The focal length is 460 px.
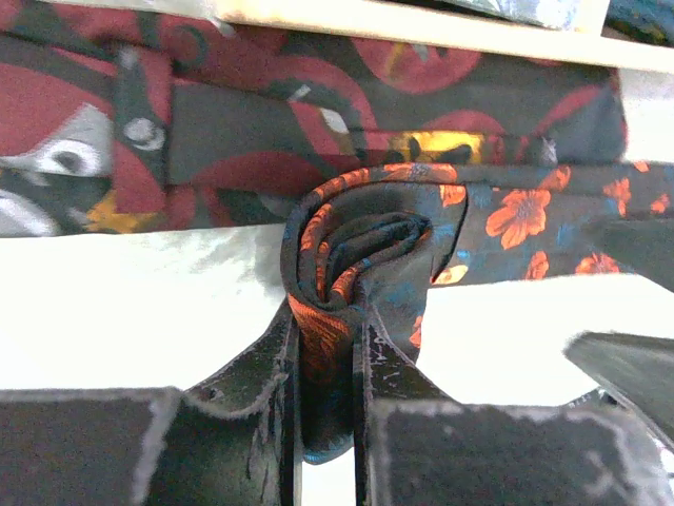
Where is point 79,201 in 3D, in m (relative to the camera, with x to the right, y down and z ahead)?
(-0.075, -0.015, 0.135)

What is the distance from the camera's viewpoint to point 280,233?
180 millimetres

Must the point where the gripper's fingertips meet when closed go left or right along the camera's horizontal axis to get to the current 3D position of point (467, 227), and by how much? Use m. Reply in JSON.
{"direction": "right", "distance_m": 0.059}

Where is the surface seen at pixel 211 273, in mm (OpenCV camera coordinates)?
(-47, 8, 173)

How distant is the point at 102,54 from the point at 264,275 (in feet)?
0.306

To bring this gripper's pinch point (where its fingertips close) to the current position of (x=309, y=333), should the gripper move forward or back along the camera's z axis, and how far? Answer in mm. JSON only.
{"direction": "back", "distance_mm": 38}

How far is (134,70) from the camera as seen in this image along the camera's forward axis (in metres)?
0.122

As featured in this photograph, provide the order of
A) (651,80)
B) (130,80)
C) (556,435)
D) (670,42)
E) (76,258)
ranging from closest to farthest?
(556,435), (130,80), (76,258), (670,42), (651,80)

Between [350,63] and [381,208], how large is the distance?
5.3 centimetres

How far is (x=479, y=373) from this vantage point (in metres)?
0.283

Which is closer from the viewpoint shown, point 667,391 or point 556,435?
point 556,435

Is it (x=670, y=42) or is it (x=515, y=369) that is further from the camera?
(x=515, y=369)

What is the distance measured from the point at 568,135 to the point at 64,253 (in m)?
0.228

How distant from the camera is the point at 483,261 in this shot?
0.220 metres

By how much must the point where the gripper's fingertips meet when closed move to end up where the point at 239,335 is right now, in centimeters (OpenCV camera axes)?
(-4.0, 1.6, 4.0)

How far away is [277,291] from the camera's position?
0.622 ft

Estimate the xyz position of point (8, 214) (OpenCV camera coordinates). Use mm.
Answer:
(-92, -11, 130)

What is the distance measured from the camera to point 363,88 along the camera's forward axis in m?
0.168

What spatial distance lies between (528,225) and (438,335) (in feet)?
0.250

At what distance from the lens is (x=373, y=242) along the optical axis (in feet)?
0.520

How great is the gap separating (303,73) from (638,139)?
226mm

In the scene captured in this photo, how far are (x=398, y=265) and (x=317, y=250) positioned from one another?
0.090ft

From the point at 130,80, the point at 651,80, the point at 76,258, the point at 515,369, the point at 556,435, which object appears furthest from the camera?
the point at 515,369

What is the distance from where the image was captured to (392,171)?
0.571 ft

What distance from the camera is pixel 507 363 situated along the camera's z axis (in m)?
0.294

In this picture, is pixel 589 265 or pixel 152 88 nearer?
pixel 152 88

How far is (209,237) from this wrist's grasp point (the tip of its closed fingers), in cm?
5.5
